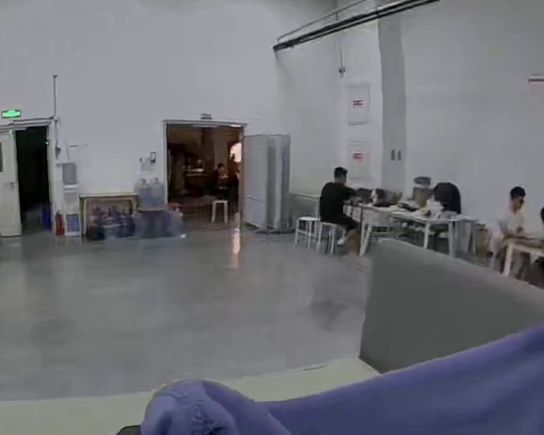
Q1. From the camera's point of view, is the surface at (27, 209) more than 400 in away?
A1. No

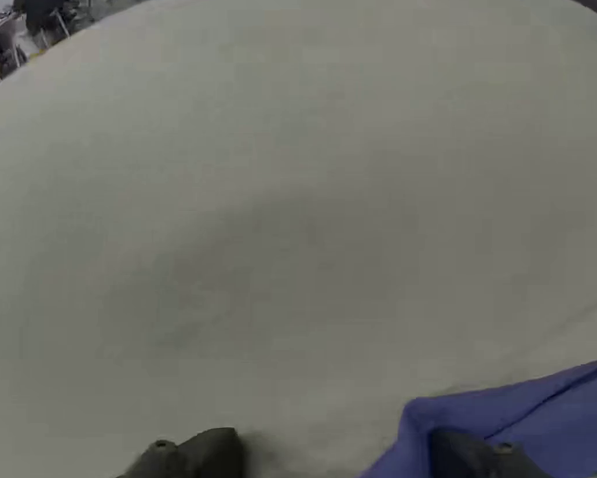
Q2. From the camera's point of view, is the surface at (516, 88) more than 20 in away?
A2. No

